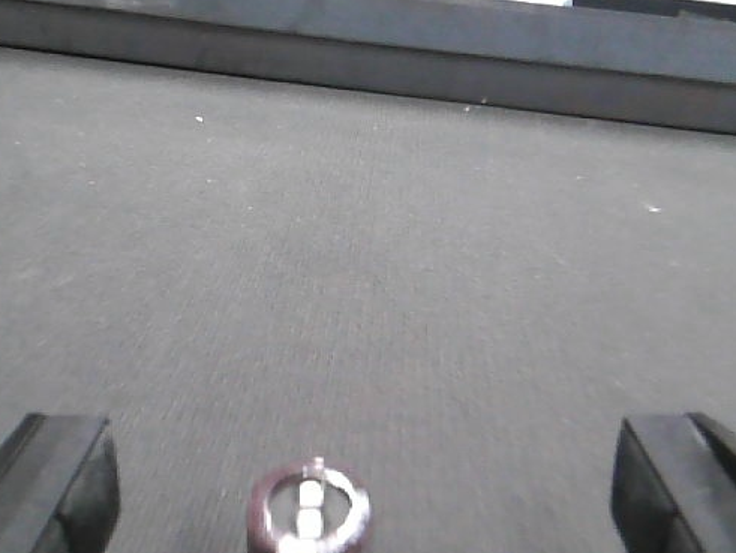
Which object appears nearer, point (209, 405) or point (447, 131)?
point (209, 405)

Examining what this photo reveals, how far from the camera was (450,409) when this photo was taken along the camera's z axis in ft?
0.969

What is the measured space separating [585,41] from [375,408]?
43.2 centimetres

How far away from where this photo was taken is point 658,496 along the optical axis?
0.102m

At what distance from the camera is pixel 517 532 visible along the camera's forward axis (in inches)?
9.75

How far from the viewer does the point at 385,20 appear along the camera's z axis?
0.602 m

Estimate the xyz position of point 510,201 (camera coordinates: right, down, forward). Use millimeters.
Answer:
(91, -48, 475)

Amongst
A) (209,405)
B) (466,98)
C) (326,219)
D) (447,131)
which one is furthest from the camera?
(466,98)

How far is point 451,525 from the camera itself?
246mm

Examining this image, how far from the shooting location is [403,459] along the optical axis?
26.8 cm

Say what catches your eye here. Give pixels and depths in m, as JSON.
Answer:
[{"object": "capacitor", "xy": [309, 549], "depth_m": 0.165}]

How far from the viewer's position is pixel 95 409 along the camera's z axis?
0.269 m

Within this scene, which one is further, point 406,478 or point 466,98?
point 466,98

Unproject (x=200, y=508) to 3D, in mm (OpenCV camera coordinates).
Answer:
(-53, 73, 236)

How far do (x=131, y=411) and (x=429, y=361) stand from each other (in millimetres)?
124

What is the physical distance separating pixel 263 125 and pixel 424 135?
0.395ft

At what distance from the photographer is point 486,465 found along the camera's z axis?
272 millimetres
